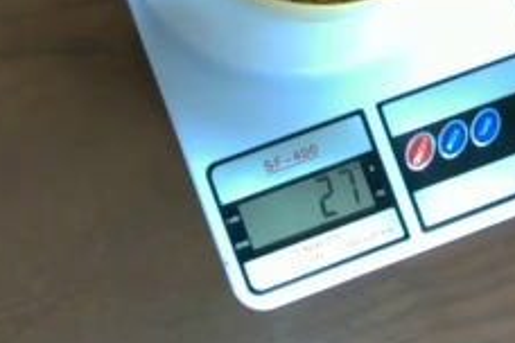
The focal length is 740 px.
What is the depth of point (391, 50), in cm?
29.6
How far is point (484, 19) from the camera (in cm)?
30.2
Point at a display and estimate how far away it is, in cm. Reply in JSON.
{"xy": [326, 199], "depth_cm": 29.4}
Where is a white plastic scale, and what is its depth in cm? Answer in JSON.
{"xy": [371, 125], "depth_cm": 29.6}
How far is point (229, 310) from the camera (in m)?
0.303
